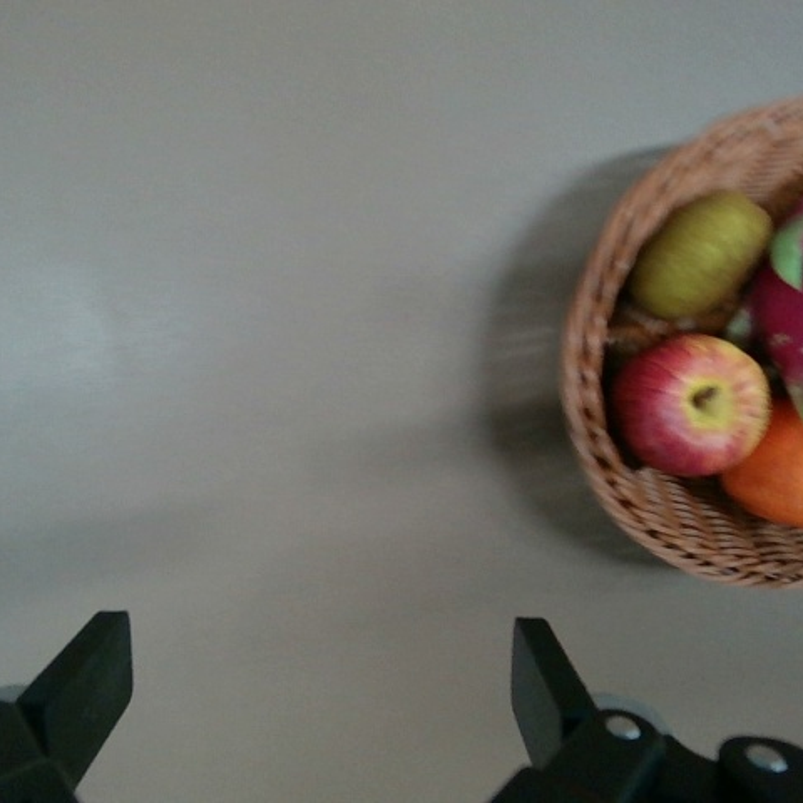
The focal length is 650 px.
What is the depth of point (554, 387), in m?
0.38
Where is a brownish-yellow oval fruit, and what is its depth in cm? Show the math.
Location: (698, 260)
Edges: (662, 225), (738, 289)
Apparent size = sqrt((738 - 662)^2 + (289 - 225)^2) = 99 px
Actual size ≈ 4.7 cm
Distance from the camera = focal length * actual size / apparent size = 650 * 4.7 / 99 = 30.9 cm
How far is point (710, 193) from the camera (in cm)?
31.6
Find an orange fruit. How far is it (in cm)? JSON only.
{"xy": [787, 484], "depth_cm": 31.9}
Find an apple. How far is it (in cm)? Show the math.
Location: (690, 400)
Edges: (626, 439), (762, 371)
Apparent size = sqrt((762 - 626)^2 + (439 - 371)^2) = 152 px
Actual size ≈ 7.1 cm
Distance from the camera = focal length * actual size / apparent size = 650 * 7.1 / 152 = 30.4 cm
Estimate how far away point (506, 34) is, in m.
0.35
